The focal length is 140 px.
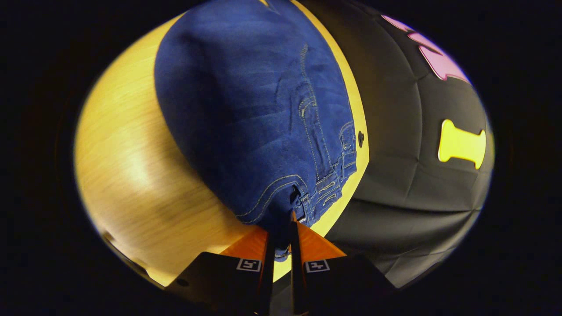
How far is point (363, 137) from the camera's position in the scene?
415 mm

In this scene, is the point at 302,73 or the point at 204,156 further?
the point at 302,73

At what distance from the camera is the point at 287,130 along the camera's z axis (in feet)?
0.42

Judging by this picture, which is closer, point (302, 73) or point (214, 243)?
point (214, 243)

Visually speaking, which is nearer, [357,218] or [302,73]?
[302,73]

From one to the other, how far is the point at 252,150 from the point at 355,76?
52.3cm

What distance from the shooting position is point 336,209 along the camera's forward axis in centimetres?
26.5

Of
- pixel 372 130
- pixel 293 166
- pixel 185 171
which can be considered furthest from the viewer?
pixel 372 130

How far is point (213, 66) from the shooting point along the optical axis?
0.232ft

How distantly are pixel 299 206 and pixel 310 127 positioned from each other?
0.336ft

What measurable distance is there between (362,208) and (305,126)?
2.055ft

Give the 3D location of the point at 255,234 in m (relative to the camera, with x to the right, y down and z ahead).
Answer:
(-0.022, 0.070, 0.104)

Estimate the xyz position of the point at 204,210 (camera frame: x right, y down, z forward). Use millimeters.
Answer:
(-55, 40, 84)

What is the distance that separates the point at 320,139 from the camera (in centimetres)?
16.9

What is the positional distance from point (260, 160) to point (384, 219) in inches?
26.95

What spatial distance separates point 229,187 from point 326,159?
12.9 cm

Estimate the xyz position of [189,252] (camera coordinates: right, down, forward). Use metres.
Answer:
(-0.073, 0.081, 0.069)

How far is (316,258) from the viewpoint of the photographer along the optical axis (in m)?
0.07

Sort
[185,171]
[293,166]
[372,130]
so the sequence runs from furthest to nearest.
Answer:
[372,130] → [293,166] → [185,171]

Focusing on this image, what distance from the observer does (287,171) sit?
0.406 ft

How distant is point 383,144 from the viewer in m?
0.43

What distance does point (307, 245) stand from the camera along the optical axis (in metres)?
0.08

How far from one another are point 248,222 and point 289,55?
20.8 cm
